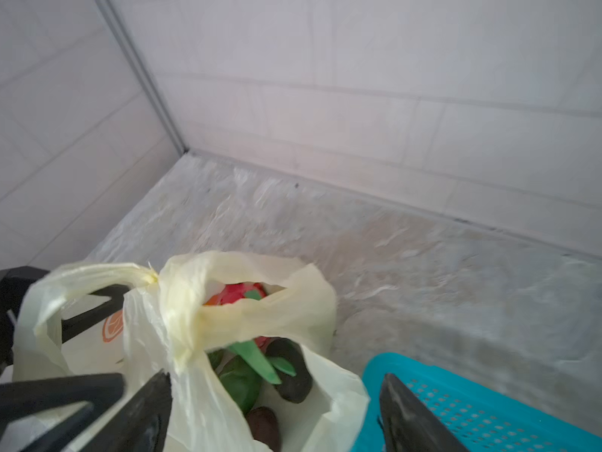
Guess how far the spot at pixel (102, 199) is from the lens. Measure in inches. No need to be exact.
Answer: Somewhere near 24 in.
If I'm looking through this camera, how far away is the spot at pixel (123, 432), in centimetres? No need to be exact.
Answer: About 6 cm from the camera.
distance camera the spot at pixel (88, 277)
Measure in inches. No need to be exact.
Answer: I'd estimate 6 in.
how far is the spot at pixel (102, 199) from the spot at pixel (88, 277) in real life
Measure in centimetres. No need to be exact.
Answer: Best guess: 59 cm.
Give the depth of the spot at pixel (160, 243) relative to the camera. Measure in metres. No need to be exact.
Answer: Around 0.54 m.
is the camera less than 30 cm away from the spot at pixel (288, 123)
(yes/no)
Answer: No
